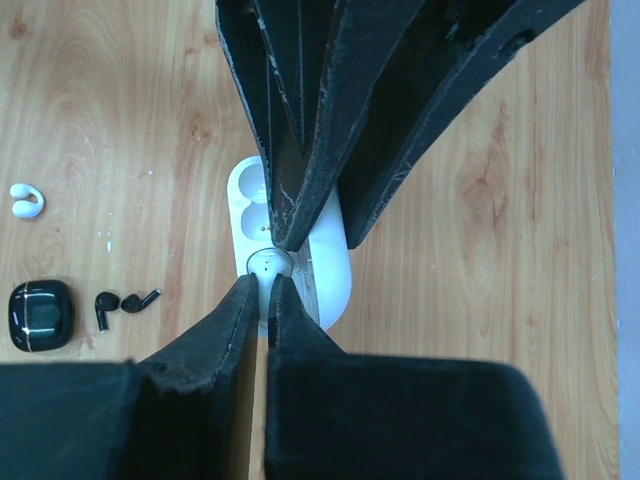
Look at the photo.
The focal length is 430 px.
I want to know how far the spot at (565, 201) is from the camera. Answer in inches. Digits only.
18.2
Which is farther out, the spot at (119, 167) or the spot at (428, 303)?
spot at (428, 303)
The spot at (457, 250) is how far from the camera (inches)? Digits only.
16.6
Which has the lower depth value, the spot at (144, 160) or the spot at (610, 210)?
spot at (144, 160)
Please tell me the depth of the spot at (128, 336) as seen from the camera. Answer in inches. Digits only.
13.1
